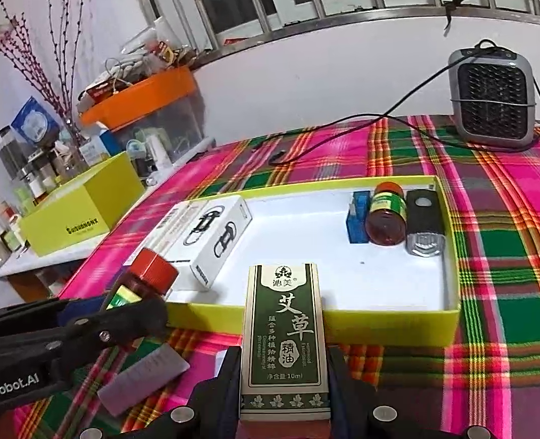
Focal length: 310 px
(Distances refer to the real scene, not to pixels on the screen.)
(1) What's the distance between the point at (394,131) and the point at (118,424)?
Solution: Roughly 52.1 centimetres in a straight line.
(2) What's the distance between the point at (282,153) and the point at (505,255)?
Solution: Roughly 38.1 centimetres in a straight line.
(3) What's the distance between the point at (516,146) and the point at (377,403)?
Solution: Roughly 41.7 centimetres in a straight line.
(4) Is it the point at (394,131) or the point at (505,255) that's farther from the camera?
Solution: The point at (394,131) is deeper.
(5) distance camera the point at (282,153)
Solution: Close to 50.7 centimetres.
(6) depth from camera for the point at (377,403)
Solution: Roughly 7.4 centimetres.
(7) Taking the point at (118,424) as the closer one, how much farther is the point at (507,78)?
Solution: That's about 11.3 centimetres.
